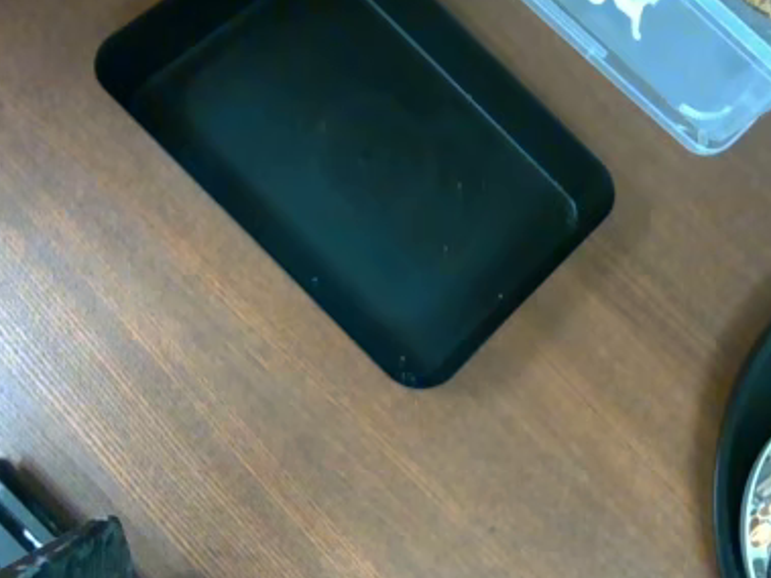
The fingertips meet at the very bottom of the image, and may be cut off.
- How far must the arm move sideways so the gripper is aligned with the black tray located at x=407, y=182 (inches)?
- Looks like 1.3 in left.
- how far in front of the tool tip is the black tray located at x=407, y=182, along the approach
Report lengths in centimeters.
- Still 35.0 cm.
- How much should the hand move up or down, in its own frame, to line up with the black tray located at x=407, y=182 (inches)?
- Move 1.5 in down.
